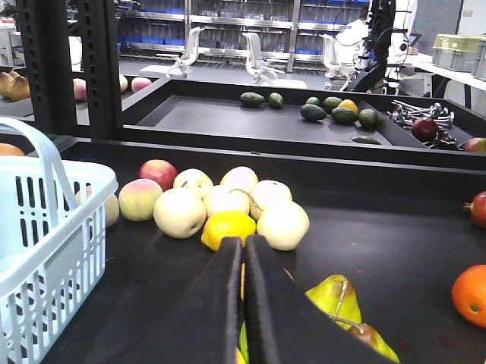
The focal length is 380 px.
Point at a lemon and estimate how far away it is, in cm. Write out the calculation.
Location: (231, 223)
Edge pixels: (202, 235), (254, 221)
Apparent span = sqrt((254 - 202)**2 + (235 - 221)**2) = 54 px
Actual span ~ 8.7 cm
Depth = focal length * actual span / apparent span = 380 * 8.7 / 54 = 61.2 cm
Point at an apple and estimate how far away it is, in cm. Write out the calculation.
Location: (179, 210)
Edge pixels: (159, 196), (199, 228)
Apparent span = sqrt((199 - 159)**2 + (228 - 196)**2) = 51 px
Actual span ~ 8.4 cm
Depth = focal length * actual span / apparent span = 380 * 8.4 / 51 = 62.6 cm
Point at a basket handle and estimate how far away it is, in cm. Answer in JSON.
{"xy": [49, 157], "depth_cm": 34.8}
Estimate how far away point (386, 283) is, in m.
0.558
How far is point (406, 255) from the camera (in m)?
0.627
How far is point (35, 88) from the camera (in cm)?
85.0
